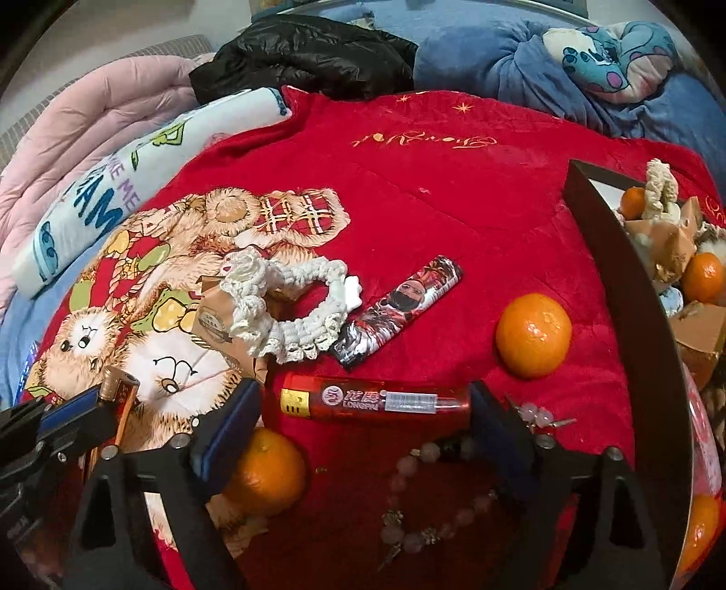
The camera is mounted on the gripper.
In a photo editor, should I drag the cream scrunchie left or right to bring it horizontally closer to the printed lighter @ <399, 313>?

right

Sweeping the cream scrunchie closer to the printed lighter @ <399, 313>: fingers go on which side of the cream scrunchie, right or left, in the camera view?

left

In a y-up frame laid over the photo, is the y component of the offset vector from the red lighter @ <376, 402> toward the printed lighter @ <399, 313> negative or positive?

positive

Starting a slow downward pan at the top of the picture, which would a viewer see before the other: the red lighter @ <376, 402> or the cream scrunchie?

the cream scrunchie

